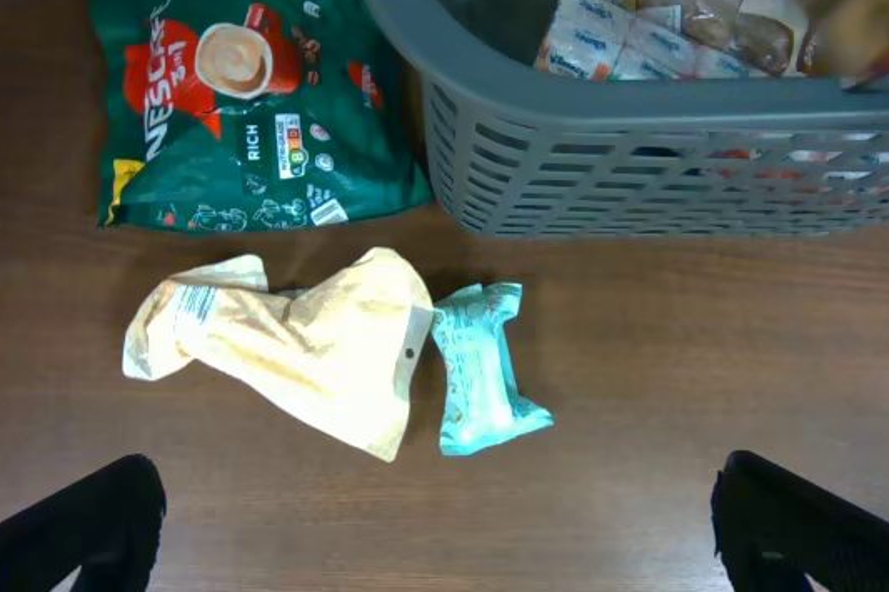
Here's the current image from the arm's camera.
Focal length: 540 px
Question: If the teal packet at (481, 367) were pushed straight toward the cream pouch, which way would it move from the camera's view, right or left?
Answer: Left

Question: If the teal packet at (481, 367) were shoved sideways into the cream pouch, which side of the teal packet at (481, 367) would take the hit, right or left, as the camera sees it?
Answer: Left

